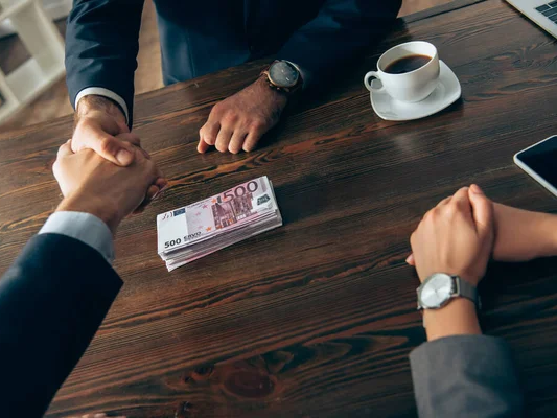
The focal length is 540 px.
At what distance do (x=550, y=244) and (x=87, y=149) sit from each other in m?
0.92

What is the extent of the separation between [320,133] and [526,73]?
44 centimetres

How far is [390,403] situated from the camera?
2.43 ft

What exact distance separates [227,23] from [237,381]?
1.05m

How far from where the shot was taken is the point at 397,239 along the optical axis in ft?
2.98

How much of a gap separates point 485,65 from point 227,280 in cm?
72

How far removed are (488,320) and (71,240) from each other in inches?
26.0

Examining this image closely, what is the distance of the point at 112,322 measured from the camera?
0.96m

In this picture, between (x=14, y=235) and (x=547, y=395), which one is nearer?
(x=547, y=395)

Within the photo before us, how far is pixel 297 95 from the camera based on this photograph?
1.26 meters

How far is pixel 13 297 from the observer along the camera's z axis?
817mm

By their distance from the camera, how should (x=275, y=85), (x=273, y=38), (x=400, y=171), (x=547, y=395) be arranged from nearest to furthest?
(x=547, y=395), (x=400, y=171), (x=275, y=85), (x=273, y=38)

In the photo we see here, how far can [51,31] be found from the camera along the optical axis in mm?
3306

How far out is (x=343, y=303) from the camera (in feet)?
2.81

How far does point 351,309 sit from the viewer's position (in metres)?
0.85

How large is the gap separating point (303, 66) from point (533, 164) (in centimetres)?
56

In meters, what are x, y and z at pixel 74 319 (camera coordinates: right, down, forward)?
(-0.32, 0.17, 0.84)

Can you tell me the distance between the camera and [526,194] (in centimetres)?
90

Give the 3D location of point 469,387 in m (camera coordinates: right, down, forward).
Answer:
(0.25, 0.23, 0.70)

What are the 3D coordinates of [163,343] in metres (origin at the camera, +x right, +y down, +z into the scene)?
(-0.19, 0.23, 0.90)

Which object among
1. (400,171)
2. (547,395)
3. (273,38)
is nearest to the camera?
(547,395)

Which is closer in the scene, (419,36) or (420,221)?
(420,221)

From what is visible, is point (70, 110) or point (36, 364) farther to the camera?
point (70, 110)
